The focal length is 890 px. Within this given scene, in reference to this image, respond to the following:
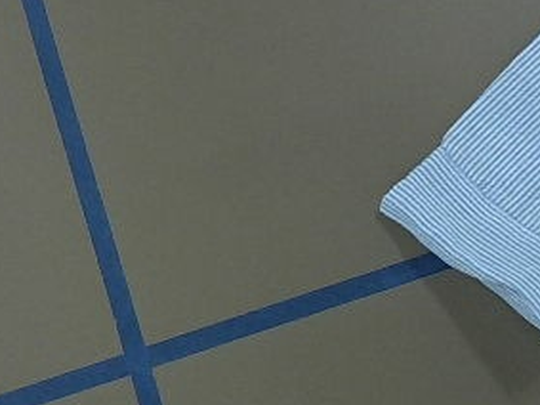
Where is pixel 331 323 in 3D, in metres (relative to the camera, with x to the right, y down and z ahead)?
(0.027, 0.054, 0.392)

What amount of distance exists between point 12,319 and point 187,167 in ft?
0.344

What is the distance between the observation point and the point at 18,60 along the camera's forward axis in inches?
16.73

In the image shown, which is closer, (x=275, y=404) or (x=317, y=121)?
(x=275, y=404)

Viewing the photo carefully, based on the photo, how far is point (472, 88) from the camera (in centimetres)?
41.4

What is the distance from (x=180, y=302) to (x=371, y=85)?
13.4cm

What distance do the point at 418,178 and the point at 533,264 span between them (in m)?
0.063

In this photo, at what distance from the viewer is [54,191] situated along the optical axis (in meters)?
0.410

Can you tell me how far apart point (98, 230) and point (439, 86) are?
171 millimetres

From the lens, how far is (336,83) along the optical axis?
416mm

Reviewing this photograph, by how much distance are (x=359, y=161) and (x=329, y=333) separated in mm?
80

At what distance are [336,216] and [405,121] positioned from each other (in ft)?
0.181

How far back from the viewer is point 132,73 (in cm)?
42.1

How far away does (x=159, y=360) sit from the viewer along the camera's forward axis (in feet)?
1.287

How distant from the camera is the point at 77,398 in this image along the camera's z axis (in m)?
0.390

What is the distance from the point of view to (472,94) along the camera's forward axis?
41.3 cm

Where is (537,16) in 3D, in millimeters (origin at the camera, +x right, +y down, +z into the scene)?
(126, -88, 420)

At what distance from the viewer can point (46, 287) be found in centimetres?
40.1

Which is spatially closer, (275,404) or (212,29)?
(275,404)

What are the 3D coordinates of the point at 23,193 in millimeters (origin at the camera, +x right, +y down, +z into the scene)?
(-113, -4, 411)
